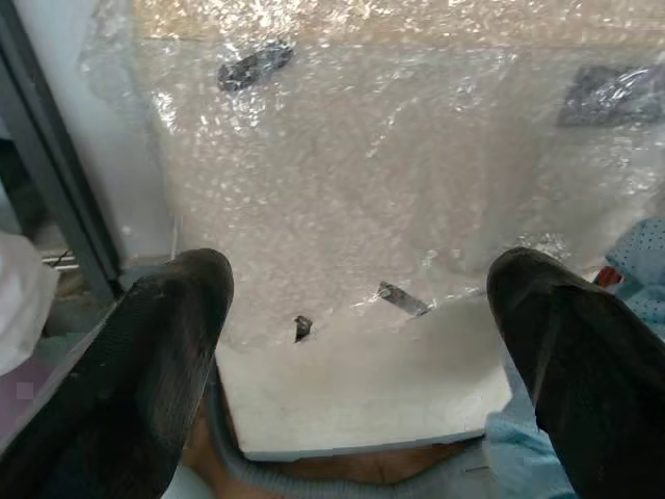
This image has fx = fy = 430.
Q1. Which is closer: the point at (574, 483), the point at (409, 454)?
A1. point at (574, 483)

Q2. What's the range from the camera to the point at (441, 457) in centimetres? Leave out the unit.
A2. 84.5

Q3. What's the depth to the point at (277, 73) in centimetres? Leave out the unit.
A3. 28.7

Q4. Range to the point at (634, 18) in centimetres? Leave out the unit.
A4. 28.7

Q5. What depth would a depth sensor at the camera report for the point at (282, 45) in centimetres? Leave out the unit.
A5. 27.8

